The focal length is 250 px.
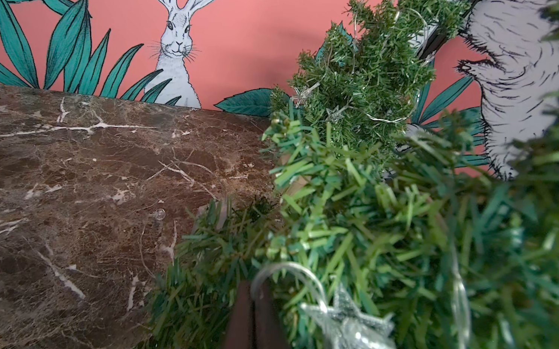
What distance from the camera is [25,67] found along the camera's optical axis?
0.42 m

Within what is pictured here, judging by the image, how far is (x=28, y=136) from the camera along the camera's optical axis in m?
0.37

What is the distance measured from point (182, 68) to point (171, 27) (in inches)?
3.45

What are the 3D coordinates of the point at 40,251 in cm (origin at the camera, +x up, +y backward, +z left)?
(-9.3, -29.9, 30.6)

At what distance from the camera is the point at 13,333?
25.1 cm

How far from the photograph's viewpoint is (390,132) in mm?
403

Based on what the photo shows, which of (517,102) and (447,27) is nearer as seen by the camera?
(447,27)

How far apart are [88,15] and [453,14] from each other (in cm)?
57.7

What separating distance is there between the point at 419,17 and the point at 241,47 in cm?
36.7

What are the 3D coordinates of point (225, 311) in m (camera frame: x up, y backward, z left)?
(-0.059, -0.120, 0.026)

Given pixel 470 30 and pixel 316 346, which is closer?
pixel 316 346

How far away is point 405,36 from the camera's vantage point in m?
0.35

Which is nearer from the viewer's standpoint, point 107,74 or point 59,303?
point 59,303

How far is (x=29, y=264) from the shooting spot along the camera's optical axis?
11.32 inches

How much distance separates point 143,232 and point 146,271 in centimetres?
5.6

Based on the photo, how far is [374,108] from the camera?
385 millimetres

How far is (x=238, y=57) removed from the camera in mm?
576

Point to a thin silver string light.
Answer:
[351, 325]
